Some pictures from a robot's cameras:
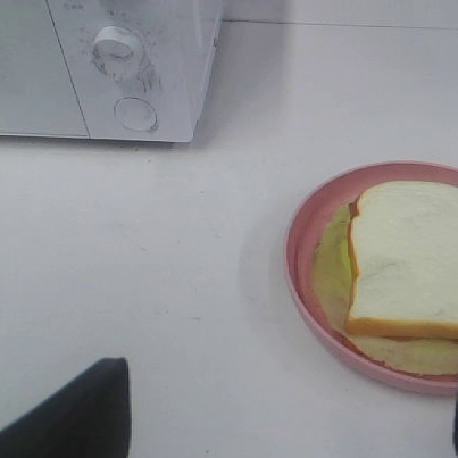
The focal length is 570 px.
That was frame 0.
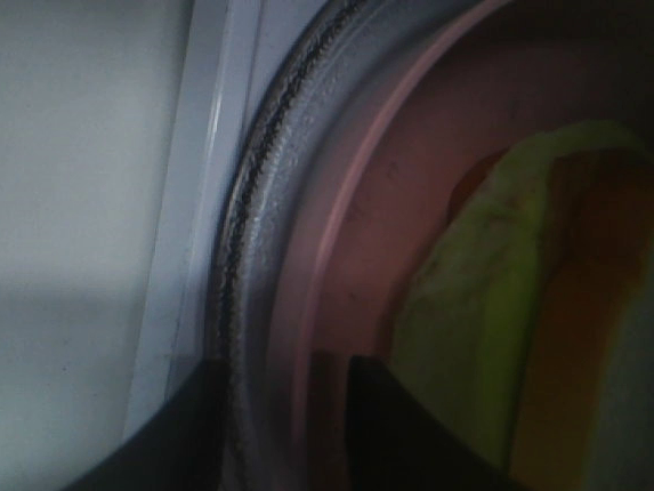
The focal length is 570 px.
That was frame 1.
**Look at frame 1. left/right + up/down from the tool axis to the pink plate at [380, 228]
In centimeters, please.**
Right by 2.5 cm, up by 2.4 cm.

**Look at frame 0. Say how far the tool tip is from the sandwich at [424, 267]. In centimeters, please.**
Roughly 28.7 cm.

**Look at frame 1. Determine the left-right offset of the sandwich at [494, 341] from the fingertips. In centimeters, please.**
Right by 5.6 cm.

